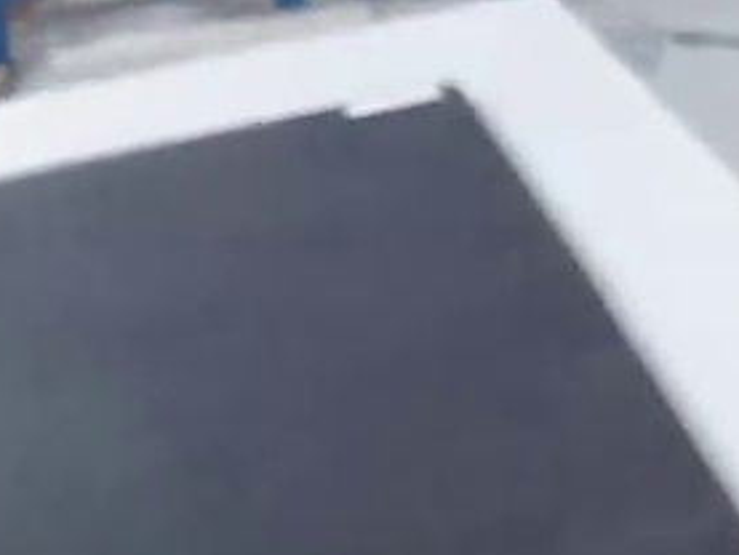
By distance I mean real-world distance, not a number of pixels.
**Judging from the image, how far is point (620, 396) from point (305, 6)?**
272.5cm

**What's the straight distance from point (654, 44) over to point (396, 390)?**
228.0cm

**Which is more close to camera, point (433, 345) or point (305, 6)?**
Point (433, 345)

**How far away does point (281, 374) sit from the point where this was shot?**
72.7cm

